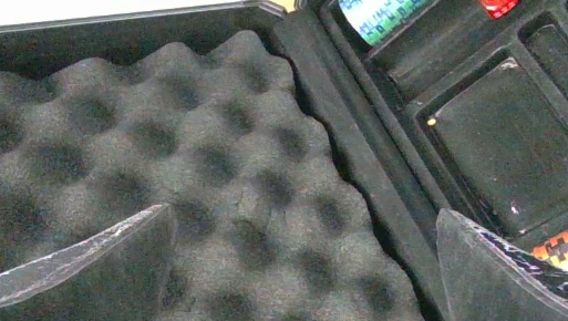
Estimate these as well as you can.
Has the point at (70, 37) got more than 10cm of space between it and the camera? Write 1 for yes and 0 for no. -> 1
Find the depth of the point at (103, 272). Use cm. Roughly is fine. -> Somewhere near 10cm.
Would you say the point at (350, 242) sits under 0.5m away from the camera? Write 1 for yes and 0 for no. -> 1
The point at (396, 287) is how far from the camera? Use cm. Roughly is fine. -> I'd say 26cm.
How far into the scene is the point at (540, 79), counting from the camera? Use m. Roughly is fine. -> I'd say 0.26m.
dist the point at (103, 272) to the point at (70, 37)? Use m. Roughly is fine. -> Roughly 0.20m.
